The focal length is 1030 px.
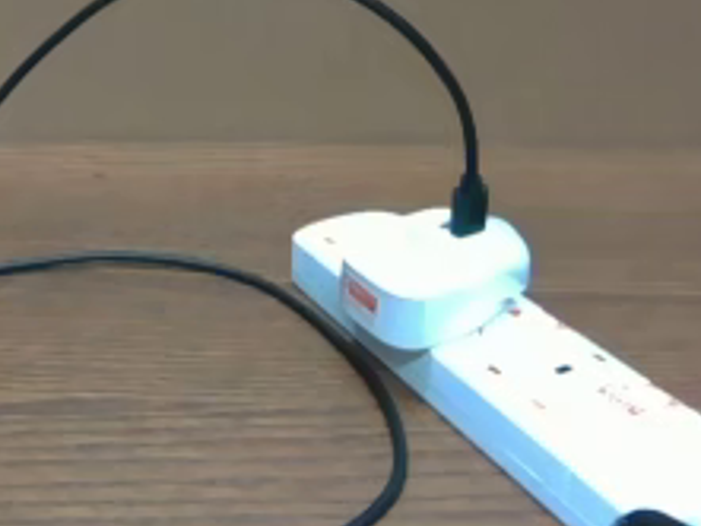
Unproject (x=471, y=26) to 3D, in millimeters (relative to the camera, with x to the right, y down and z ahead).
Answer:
(66, -136, 612)

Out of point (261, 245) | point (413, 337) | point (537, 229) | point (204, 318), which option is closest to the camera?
point (413, 337)

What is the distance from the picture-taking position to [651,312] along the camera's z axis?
1.618 feet

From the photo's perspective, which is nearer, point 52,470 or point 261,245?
point 52,470

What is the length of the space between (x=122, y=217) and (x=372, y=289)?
0.18 m

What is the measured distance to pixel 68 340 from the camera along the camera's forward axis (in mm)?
434

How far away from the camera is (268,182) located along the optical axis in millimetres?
582

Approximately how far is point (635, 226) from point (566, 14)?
0.436 ft

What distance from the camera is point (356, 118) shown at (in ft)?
2.07

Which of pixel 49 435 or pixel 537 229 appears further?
pixel 537 229

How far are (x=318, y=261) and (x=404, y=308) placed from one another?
0.07 metres

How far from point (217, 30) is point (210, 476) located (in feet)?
1.01

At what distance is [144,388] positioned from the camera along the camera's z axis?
411mm

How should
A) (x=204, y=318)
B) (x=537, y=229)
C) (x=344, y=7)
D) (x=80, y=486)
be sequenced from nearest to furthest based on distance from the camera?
(x=80, y=486)
(x=204, y=318)
(x=537, y=229)
(x=344, y=7)

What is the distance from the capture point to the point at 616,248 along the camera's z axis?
1.784 feet

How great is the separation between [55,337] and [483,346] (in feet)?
0.58

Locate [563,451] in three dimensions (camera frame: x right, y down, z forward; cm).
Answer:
(6.6, 6.1, 36.6)

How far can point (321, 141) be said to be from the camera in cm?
63.5

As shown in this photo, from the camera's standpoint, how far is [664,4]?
0.62 metres

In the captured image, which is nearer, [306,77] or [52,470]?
[52,470]

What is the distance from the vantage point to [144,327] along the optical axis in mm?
446

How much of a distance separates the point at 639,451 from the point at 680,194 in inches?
10.48

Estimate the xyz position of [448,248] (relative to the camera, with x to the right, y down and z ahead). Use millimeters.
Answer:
(35, -6, 410)
